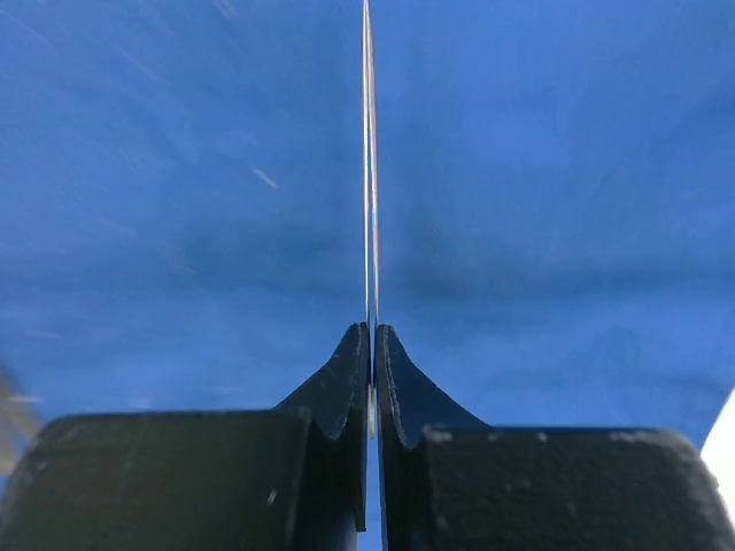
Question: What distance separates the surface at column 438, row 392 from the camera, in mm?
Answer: The surface at column 438, row 392 sits 90 millimetres from the camera.

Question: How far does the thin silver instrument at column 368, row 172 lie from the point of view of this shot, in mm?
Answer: The distance between the lens and the thin silver instrument at column 368, row 172 is 166 millimetres.

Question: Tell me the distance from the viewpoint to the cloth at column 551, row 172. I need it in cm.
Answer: Seen from the camera, the cloth at column 551, row 172 lies at a depth of 16.7 centimetres.

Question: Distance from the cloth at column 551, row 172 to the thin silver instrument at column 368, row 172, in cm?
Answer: The 3D distance between the thin silver instrument at column 368, row 172 and the cloth at column 551, row 172 comes to 6.8 centimetres.

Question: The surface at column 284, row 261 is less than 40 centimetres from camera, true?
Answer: Yes.

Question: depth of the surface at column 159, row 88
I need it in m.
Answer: The surface at column 159, row 88 appears at a camera distance of 0.155 metres.

